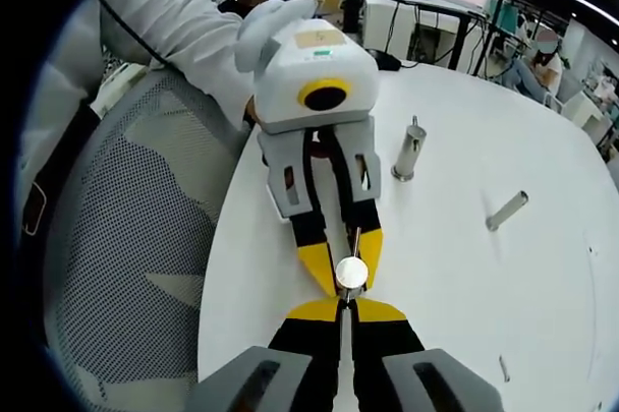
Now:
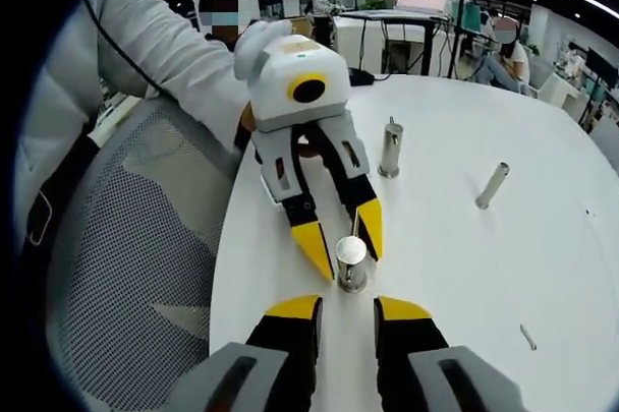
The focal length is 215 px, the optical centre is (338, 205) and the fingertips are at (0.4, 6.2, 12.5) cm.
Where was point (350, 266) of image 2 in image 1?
[349, 289]
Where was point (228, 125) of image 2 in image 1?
[235, 106]
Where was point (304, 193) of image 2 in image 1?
[315, 210]
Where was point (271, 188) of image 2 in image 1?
[277, 199]
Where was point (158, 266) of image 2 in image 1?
[155, 237]
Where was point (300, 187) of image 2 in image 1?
[311, 203]
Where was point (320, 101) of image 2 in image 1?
[338, 108]
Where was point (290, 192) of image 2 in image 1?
[299, 208]
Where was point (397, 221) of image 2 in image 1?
[405, 228]
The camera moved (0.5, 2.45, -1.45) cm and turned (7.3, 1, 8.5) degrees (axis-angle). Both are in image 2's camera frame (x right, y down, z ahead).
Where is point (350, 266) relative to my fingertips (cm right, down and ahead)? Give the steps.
Match in image 1: (349, 289)
Lens distortion: small
Corrected for the turn = (349, 289) rotated by (-7.3, -1, -8.5) degrees = (361, 320)
Disparity in y = 320 - 266 = 54 px
Pixels from centre = 320 - 205 = 115 px
Depth = (focal length · move down - pixels from centre · move ahead) / disparity = (215 · 2.45 - 115 · (-1.45)) / 54 = (526.75 - (-166.75)) / 54 = 693.5 / 54 = 12.8 cm
Right of the camera = (x - centre x) · depth / focal length = (350 - 338) · 12.8 / 215 = 0.7 cm
Down from the camera = (y - centre y) · depth / focal length = (266 - 205) · 12.8 / 215 = 3.6 cm
From the fingertips = (right, down, depth) - fingertips = (0.7, 3.6, 12.8) - (0.4, 6.2, 12.5) = (0.3, -2.6, 0.3) cm
Between the fingers? no
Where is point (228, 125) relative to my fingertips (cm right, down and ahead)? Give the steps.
Match in image 1: (235, 106)
Lens distortion: too large to triangulate
Depth ≈ 22.9 cm
Right of the camera ≈ -13.7 cm
Down from the camera ≈ -9.9 cm
From the fingertips = (right, down, depth) - fingertips = (-13.7, -9.9, 22.9) - (0.4, 6.2, 12.5) = (-14.1, -16.1, 10.4) cm
Between the fingers? no
